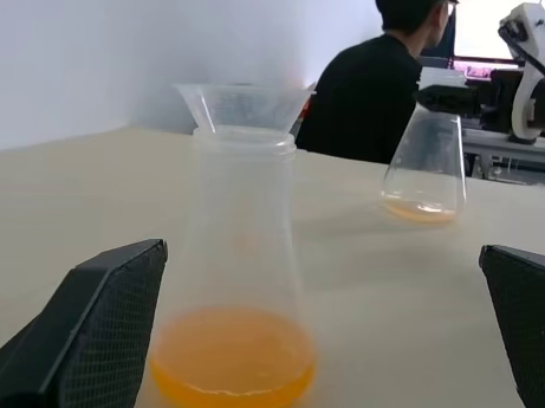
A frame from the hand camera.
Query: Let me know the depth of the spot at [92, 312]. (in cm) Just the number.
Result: 6.6
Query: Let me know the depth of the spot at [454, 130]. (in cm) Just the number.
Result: 42.9
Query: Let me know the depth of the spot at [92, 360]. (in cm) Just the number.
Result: 6.5
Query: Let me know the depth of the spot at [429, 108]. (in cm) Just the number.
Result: 42.4
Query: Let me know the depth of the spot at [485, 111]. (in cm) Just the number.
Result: 41.2
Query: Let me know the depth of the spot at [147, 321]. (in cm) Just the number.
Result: 8.9
